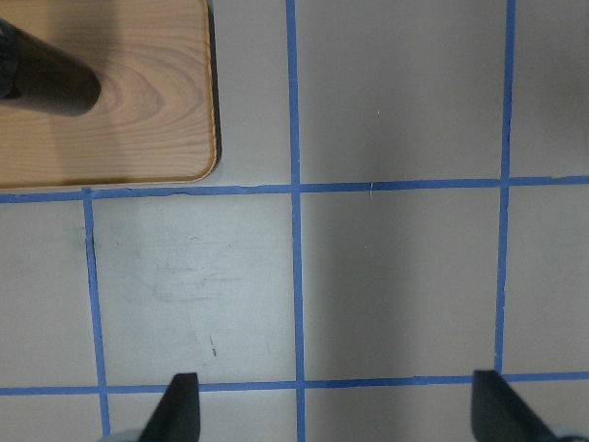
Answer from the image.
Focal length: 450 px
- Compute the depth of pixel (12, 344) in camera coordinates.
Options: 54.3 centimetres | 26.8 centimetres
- 54.3 centimetres
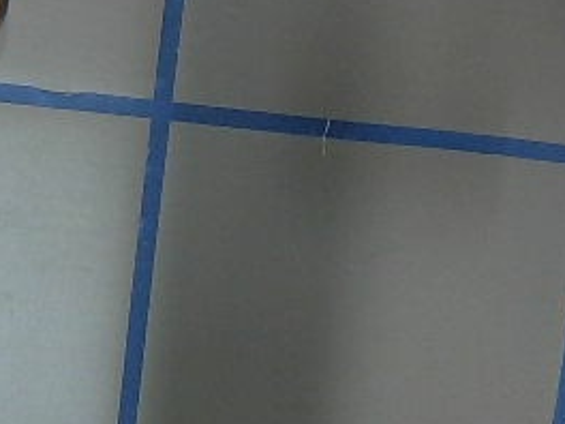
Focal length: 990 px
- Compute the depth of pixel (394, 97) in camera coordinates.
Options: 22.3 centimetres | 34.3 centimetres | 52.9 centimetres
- 52.9 centimetres
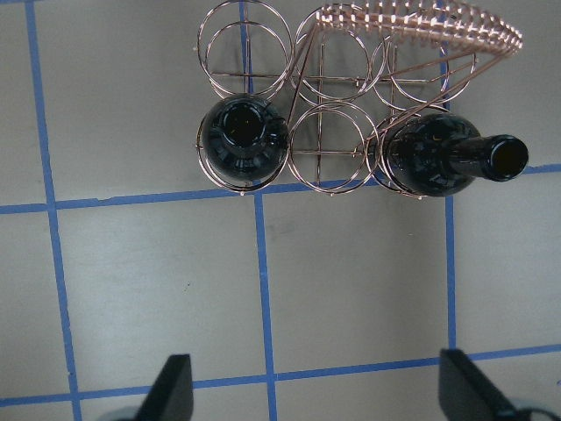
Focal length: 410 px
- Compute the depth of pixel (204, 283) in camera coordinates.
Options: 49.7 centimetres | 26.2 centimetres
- 49.7 centimetres
